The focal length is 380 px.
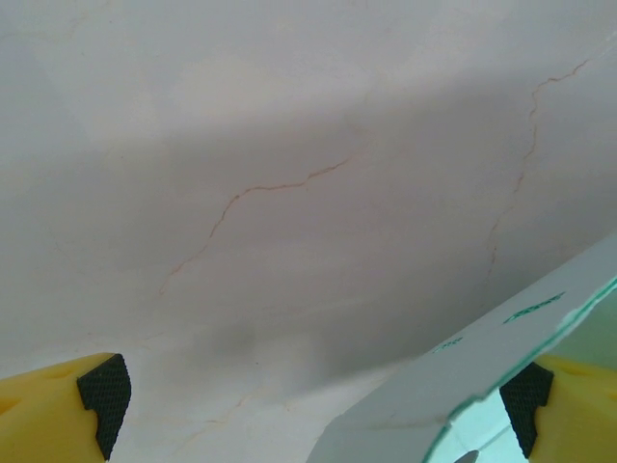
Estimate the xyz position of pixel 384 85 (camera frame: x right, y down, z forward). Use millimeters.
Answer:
(50, -96, 250)

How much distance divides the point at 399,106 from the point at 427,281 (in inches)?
4.51

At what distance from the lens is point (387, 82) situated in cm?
25.1

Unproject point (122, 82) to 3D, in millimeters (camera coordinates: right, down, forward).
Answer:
(-105, -84, 212)

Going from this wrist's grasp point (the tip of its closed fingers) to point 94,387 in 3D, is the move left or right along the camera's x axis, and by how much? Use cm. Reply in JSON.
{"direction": "left", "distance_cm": 4.8}

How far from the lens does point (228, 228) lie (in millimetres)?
201

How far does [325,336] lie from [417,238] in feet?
0.260

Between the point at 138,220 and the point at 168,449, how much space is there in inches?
4.27

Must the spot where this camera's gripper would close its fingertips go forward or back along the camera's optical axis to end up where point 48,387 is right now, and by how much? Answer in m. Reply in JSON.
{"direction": "back", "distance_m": 0.021}

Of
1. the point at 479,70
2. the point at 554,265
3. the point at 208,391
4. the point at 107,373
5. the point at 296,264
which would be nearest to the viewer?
the point at 107,373

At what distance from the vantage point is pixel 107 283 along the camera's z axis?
0.181 meters

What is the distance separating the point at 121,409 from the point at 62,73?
7.64 inches

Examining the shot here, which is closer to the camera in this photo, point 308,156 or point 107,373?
point 107,373

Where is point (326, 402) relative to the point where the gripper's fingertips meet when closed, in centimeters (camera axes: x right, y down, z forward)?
(0.7, 5.0, 9.3)

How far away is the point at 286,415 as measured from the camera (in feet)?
0.593

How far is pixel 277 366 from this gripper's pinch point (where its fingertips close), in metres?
0.100

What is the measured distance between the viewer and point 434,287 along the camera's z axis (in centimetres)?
21.6

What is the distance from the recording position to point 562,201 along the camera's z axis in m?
0.254

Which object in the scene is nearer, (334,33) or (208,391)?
(208,391)

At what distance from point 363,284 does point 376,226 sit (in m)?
0.035

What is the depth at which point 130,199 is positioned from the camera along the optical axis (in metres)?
0.194

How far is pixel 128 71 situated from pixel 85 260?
4.34 inches

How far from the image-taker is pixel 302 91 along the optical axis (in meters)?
0.235

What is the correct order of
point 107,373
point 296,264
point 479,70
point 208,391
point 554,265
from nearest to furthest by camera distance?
point 107,373
point 208,391
point 296,264
point 554,265
point 479,70

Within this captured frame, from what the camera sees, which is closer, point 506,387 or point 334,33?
point 506,387

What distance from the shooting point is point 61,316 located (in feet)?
0.567

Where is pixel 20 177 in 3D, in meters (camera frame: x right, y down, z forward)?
(-0.143, -0.026, 0.186)
